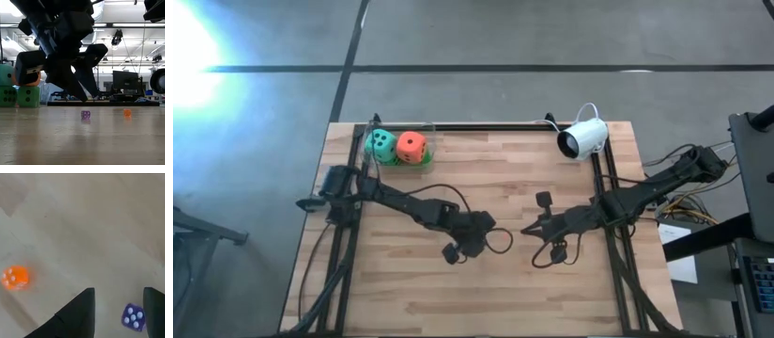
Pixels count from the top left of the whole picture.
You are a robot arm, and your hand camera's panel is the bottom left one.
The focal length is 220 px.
How wide is the tiny orange die seen at (15, 278), so I know how far to open the claw?
Answer: approx. 21 mm
